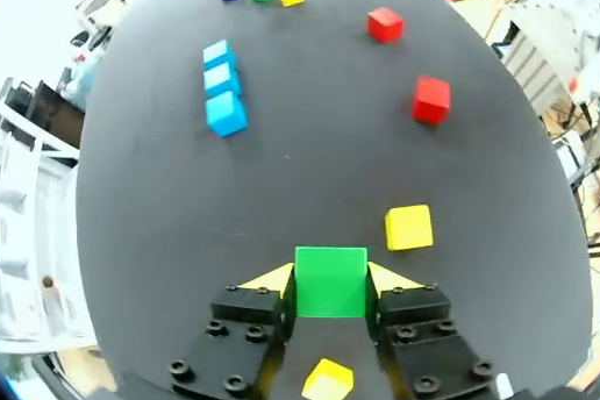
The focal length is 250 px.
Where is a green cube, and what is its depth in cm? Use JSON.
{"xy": [330, 273], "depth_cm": 9.6}
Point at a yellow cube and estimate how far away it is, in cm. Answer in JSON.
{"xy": [407, 223], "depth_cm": 17.3}
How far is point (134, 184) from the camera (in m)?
0.232
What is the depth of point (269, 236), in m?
0.206
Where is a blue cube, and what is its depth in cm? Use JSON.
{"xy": [223, 109], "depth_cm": 21.3}
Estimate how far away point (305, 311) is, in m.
0.092
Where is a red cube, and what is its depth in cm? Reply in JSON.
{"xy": [384, 22], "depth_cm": 23.4}
